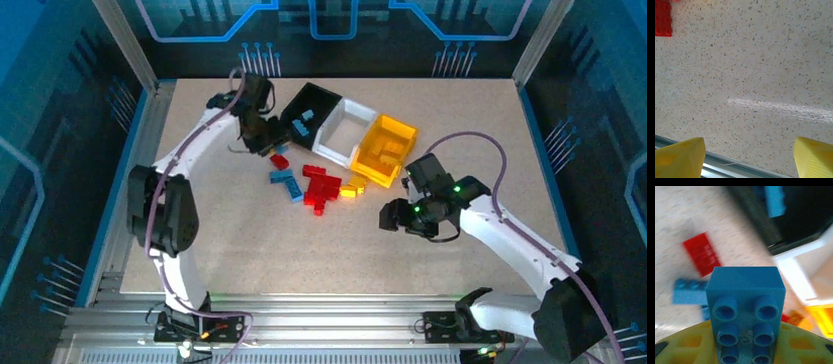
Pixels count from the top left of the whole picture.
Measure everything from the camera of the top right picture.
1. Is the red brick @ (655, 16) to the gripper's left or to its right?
left
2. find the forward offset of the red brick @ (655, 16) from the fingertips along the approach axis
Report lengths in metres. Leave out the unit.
0.15
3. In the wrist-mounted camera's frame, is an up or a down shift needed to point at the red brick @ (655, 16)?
up
